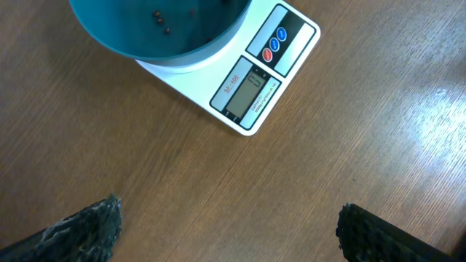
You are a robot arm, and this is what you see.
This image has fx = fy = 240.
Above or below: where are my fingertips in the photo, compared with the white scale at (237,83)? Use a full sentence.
In the photo, the fingertips are below the white scale at (237,83).
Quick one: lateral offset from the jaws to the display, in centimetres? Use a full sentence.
I need to move sideways to line up with the display, and the move is 1.9 centimeters right.
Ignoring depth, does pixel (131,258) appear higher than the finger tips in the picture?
No.
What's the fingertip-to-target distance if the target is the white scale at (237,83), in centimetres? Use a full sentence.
Right now, the white scale is 19.4 centimeters from the gripper tips.
